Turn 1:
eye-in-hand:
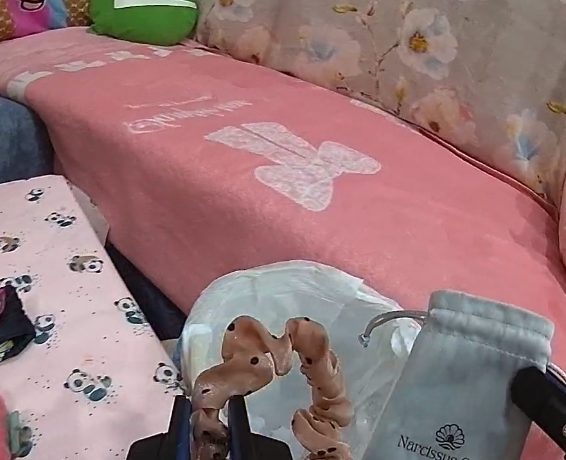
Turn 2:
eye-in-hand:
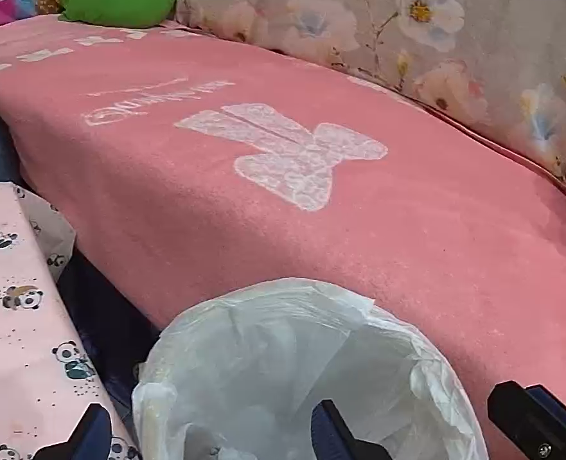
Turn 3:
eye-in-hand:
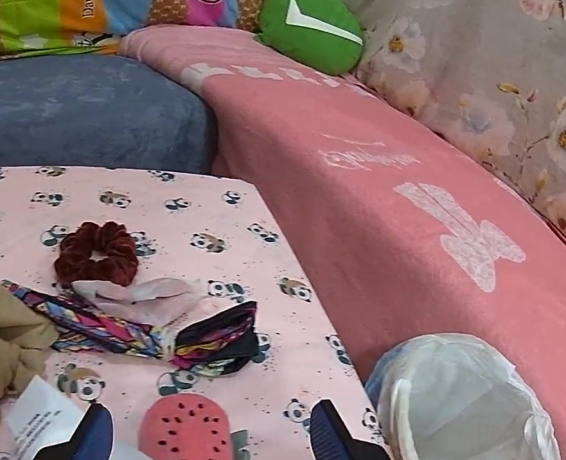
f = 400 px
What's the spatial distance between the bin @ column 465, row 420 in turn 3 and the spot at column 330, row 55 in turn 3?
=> Around 111.4 centimetres.
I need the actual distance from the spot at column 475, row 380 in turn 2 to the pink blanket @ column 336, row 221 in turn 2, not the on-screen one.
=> Approximately 20.1 centimetres.
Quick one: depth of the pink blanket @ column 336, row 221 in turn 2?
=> It's about 38.9 centimetres away.
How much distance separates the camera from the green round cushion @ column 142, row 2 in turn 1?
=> 105.4 centimetres from the camera.
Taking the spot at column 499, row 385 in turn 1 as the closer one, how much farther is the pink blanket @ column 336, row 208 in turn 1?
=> The pink blanket @ column 336, row 208 in turn 1 sits 36.2 centimetres further back.
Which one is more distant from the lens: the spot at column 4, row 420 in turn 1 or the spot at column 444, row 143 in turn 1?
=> The spot at column 444, row 143 in turn 1 sits farther back.
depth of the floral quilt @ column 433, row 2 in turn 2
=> It's about 73.3 centimetres away.
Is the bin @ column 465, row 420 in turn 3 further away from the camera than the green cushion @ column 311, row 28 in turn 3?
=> No
